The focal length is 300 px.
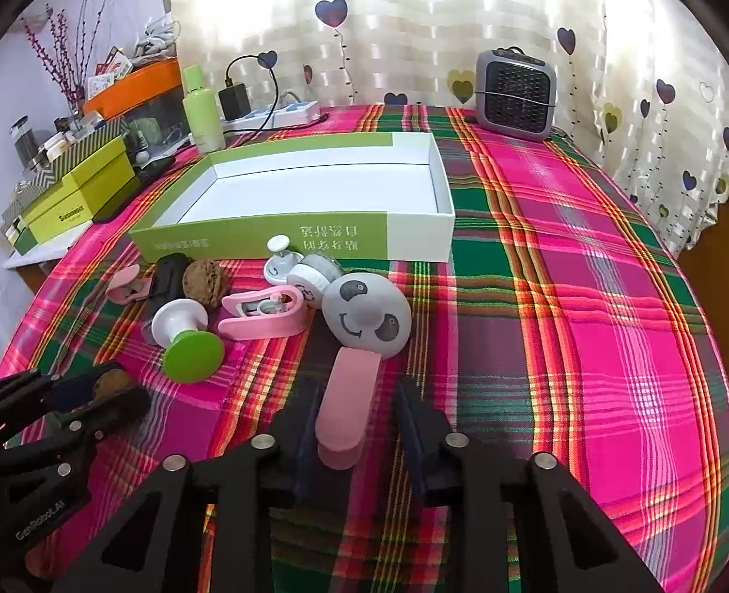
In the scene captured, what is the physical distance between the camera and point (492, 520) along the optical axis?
0.05m

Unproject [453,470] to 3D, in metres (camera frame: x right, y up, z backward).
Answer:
(0.024, -0.046, -0.067)

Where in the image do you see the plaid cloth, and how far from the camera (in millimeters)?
(576,324), 140 millimeters

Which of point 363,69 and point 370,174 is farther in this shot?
point 363,69

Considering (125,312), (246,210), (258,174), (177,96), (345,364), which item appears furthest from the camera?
(177,96)

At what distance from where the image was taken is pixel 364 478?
102 millimetres

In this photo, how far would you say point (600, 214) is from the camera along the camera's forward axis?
0.715 ft

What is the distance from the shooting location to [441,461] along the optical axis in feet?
0.23

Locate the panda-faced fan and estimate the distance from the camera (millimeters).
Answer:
[366, 313], 132 millimeters

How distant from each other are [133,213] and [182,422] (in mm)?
323

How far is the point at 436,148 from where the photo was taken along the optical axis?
22.2cm

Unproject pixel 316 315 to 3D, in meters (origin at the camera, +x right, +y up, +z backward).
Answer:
(-0.026, -0.010, -0.159)

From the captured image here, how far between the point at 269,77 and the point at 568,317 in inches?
27.10

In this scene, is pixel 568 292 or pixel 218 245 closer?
pixel 568 292

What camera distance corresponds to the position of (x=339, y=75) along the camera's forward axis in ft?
1.54

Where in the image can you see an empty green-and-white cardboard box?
[261,239]

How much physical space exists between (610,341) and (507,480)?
0.424 feet

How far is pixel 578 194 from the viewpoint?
0.790 feet

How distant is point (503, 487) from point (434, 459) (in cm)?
2.1

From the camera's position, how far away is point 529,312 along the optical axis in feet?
0.49
